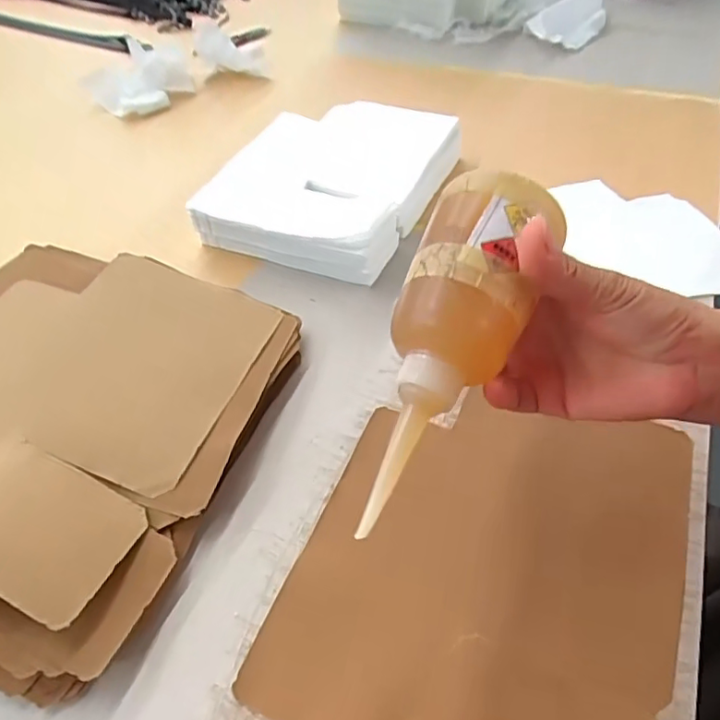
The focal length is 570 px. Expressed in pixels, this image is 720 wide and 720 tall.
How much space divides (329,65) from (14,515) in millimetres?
789

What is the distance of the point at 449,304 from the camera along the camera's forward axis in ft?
0.808

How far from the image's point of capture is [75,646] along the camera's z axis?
0.892 feet

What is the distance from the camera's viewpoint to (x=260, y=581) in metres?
0.312

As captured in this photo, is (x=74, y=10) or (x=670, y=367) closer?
(x=670, y=367)

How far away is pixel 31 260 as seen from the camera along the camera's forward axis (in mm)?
478

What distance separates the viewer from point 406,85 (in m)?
0.791

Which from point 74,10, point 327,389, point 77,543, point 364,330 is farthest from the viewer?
point 74,10

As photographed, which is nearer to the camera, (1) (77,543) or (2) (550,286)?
(2) (550,286)

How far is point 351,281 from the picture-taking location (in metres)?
0.476

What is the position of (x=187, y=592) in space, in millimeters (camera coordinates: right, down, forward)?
(-93, 126, 311)

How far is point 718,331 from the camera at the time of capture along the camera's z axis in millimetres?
264

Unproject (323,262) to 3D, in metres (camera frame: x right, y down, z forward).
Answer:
(-0.030, -0.080, 0.470)

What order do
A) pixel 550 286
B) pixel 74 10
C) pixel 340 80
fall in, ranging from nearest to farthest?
pixel 550 286, pixel 340 80, pixel 74 10

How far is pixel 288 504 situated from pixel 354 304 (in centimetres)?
18.5

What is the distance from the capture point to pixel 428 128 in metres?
0.585

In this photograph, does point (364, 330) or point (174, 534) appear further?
point (364, 330)

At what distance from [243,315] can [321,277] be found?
8.5cm

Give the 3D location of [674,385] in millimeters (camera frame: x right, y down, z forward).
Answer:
(148, 12, 270)

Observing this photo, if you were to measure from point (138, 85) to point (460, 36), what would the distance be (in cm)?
46.0

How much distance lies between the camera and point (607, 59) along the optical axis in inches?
31.78

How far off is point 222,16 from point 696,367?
94.5 centimetres

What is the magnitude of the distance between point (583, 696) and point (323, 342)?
0.272 metres
